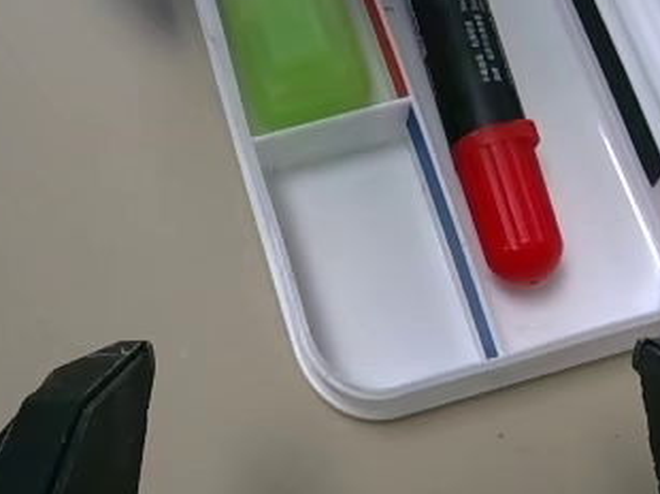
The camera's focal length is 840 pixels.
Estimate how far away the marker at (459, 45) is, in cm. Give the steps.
True span ≈ 1.7 cm
Edge pixels: (423, 57), (497, 34)
Apparent span = sqrt((497 - 423)^2 + (57 - 34)^2) = 77 px
Depth = focal length * true span / apparent span = 840 * 1.7 / 77 = 18.5 cm
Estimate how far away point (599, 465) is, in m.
0.17
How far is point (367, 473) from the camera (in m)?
0.17
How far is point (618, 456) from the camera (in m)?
0.17
